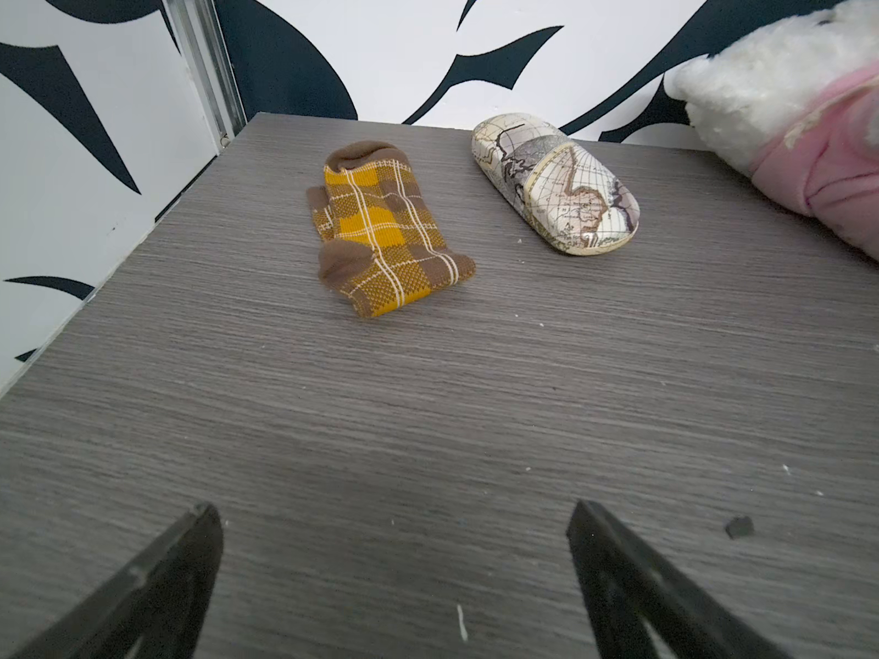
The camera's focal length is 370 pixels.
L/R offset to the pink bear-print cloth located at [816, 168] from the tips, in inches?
11.3 inches right
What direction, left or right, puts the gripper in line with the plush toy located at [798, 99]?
Right
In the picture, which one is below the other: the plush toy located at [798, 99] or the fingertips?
The fingertips
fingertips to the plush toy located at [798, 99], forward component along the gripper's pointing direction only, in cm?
Roughly 21.3 centimeters
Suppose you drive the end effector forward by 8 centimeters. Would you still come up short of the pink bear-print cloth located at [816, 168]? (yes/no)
Yes
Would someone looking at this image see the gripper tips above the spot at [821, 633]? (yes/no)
Yes
